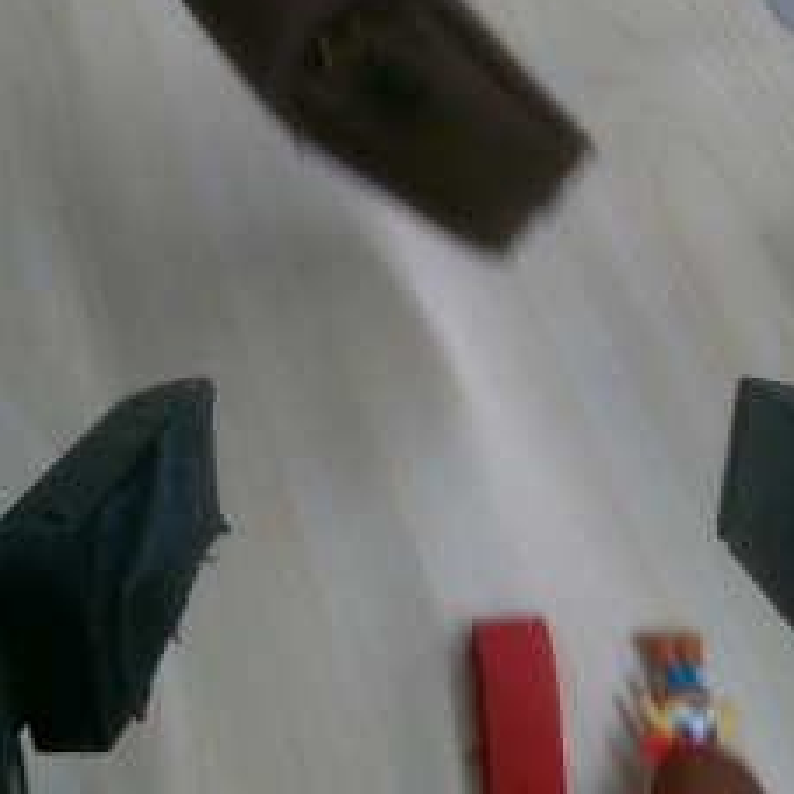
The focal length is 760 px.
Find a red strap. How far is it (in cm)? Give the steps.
Position in the image: (522, 760)
Opposite edges: (479, 708), (556, 705)
Apparent size = √((556 - 479)² + (708 - 705)²) = 77 px
True size ≈ 1.7 cm
Distance = focal length × true size / apparent size = 760 × 1.7 / 77 = 16.8 cm
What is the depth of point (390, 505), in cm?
18.9
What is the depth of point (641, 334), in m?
0.216
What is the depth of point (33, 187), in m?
0.212
